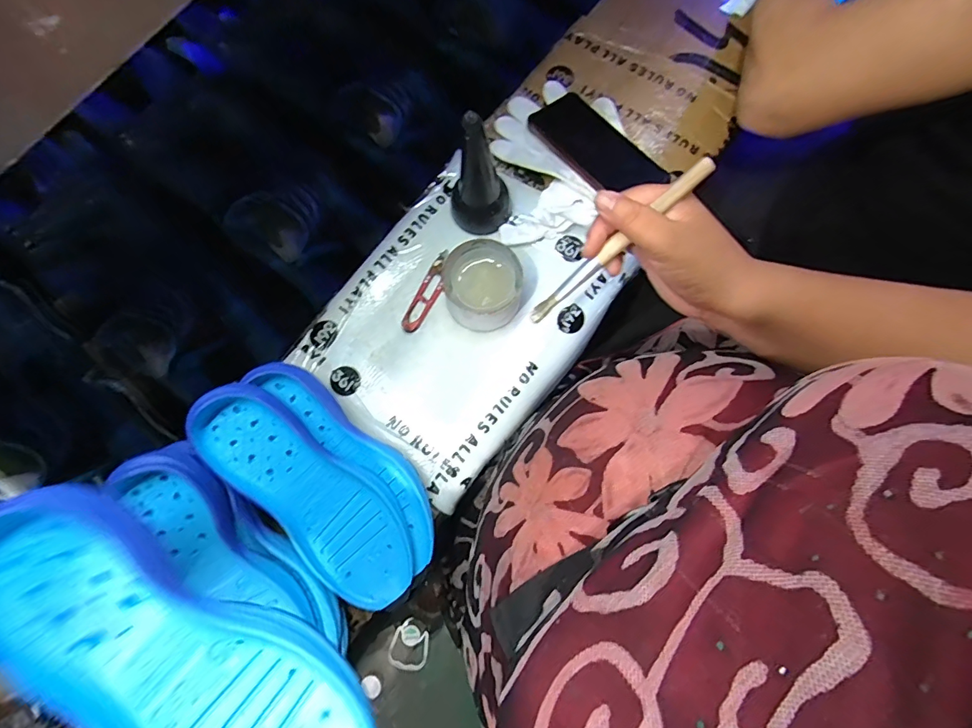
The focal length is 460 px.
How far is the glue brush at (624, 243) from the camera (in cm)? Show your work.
Opposite edges: (531, 319), (713, 160)
Actual size across the view ≈ 17.1 cm
Size in the image = √((713 - 531)² + (319 - 160)²) = 242 px
Depth = focal length × actual size / size in the image = 460 × 17.1 / 242 = 32.5 cm
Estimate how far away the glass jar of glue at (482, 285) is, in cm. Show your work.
Opposite edges: (482, 238), (482, 332)
Actual size across the view ≈ 9.9 cm
Size in the image = 332 - 238 = 94 px
Depth = focal length × actual size / size in the image = 460 × 9.9 / 94 = 48.4 cm
